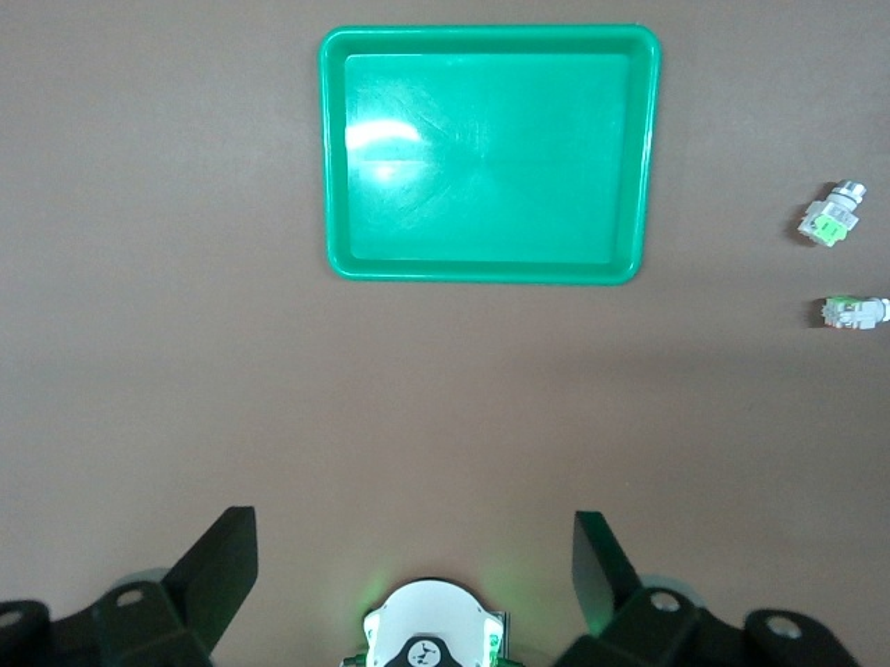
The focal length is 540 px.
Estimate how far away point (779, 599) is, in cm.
70.1
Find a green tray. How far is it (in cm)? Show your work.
Location: (487, 149)
Endpoints: (324, 154), (650, 154)
Size in pixels = 650 - 324 = 326 px
Real size ≈ 33.6 cm
Depth = focal length · real size / size in pixels = 540 · 33.6 / 326 = 55.7 cm
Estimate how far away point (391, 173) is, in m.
0.585
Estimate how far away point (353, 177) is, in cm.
58.9
